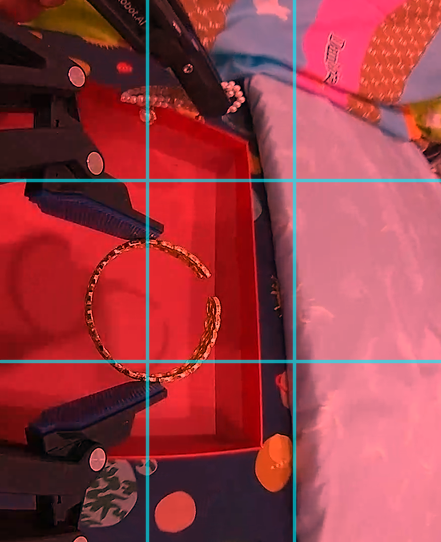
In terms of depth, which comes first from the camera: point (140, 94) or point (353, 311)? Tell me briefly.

It's point (140, 94).

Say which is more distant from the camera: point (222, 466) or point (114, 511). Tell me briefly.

Point (222, 466) is more distant.

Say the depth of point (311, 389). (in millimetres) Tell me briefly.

Estimated at 216mm.

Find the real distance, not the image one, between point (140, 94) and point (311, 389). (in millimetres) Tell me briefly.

The distance is about 231mm.

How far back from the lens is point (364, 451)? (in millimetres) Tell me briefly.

About 216mm.

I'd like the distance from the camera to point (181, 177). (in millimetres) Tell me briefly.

Around 266mm.

